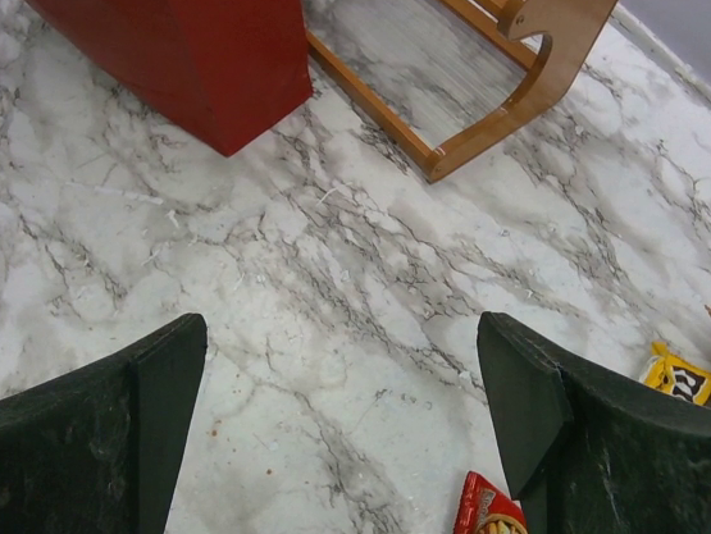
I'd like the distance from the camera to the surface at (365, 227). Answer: Roughly 43.5 centimetres.
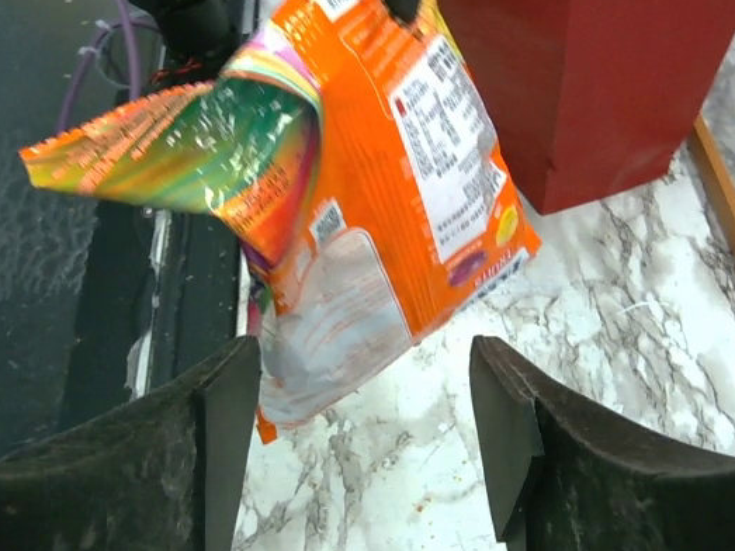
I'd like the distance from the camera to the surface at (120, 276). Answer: Roughly 45.1 centimetres.
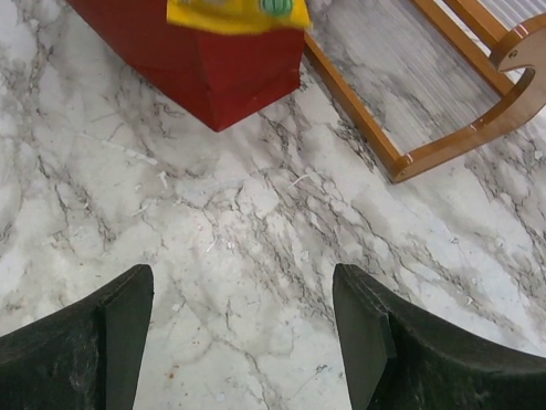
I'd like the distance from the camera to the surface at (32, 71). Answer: Roughly 47.7 centimetres.
